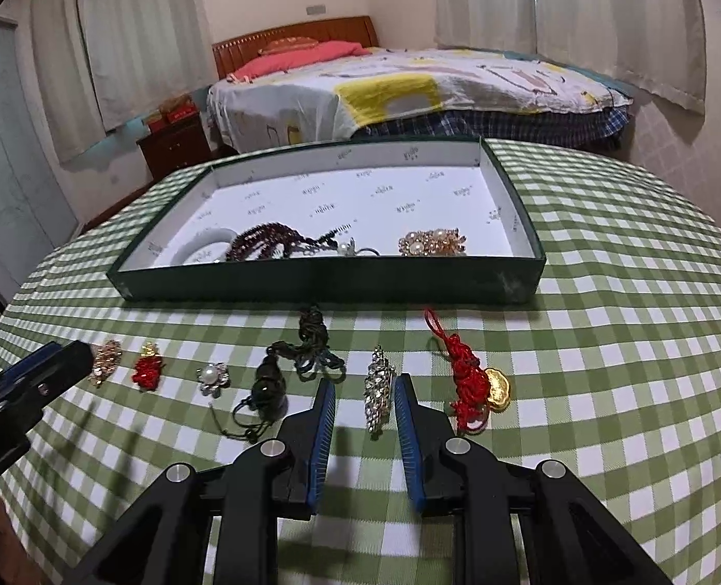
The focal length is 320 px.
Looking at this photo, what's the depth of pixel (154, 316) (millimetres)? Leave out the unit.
212
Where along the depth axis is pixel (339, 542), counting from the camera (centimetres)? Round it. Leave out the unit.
10
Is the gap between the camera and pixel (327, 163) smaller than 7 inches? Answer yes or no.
no
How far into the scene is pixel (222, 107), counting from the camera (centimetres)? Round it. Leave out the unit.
143
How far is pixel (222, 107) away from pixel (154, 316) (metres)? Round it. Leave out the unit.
1.72
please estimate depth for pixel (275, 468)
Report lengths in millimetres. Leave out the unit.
70
